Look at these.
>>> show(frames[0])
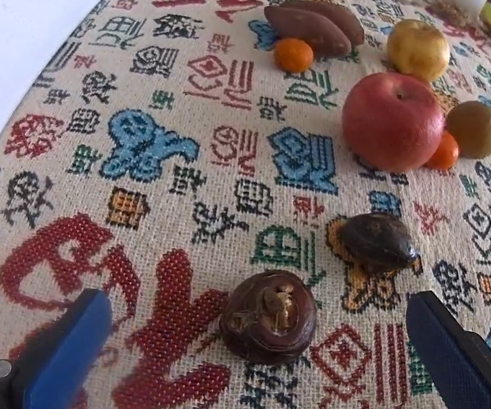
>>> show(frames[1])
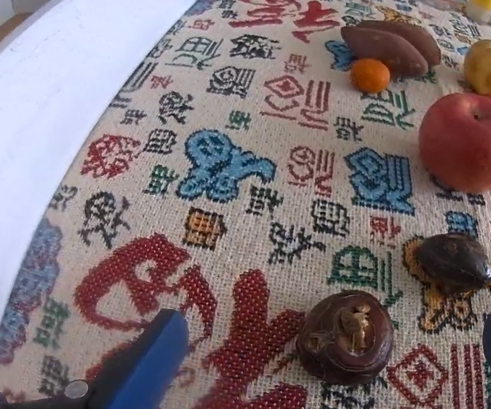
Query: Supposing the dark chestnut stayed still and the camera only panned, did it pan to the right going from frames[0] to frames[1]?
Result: no
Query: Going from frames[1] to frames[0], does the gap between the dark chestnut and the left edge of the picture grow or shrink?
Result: shrink
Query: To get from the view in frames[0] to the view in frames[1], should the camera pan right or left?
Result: left
